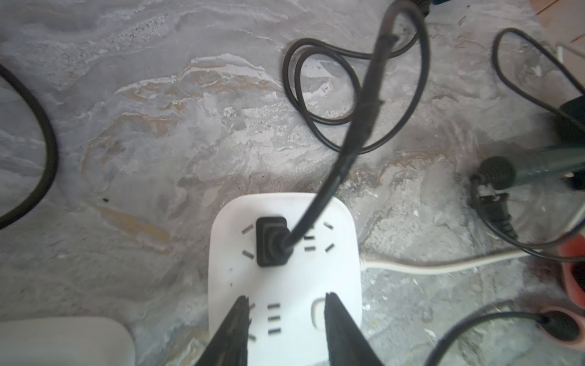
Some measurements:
1. By how much should the gripper move forward to bring its tips level with the white power strip at x=285, y=291? Answer in meters.
roughly 0.020 m
2. Are the gripper and the white power strip at x=285, y=291 aligned to within 0.04 m? Return a boolean.
true
